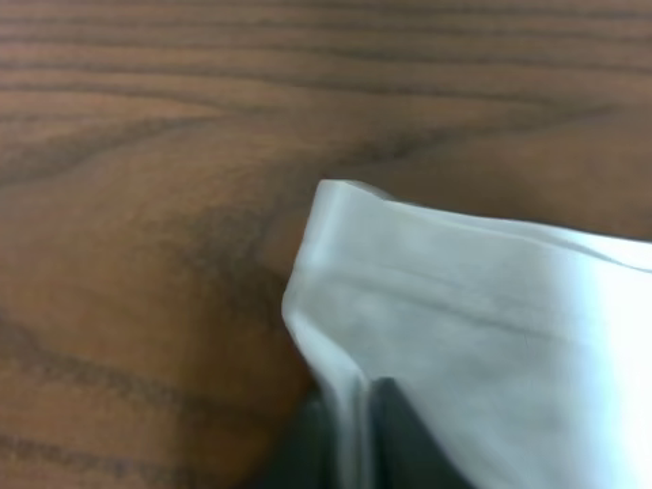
Depth estimate for the surface at (x=276, y=25), please. (in meters) No need to be exact.
=> 0.13 m
Can you tell how far the surface at (x=64, y=31) is from the camera in meters? No need to be exact.
=> 0.13 m
i need the depth for the surface at (x=628, y=177)
(in meters) No need to be exact.
=> 0.11 m
In this photo, does the surface at (x=273, y=160) lie less than 0.06 m from the point the shot was taken from?
=> no
